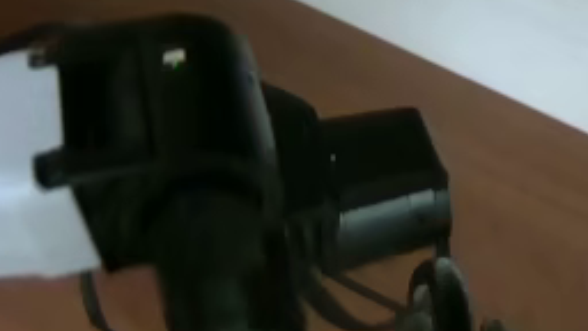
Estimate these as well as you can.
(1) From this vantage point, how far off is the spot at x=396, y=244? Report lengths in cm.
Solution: 32.4 centimetres
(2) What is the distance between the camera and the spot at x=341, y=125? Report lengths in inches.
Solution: 12.8 inches
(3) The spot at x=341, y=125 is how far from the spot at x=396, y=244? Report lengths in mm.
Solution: 56 millimetres
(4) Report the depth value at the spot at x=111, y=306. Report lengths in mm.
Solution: 717 millimetres
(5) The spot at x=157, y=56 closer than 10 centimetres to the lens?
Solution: No
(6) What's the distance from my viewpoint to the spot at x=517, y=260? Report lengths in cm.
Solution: 72.7 centimetres
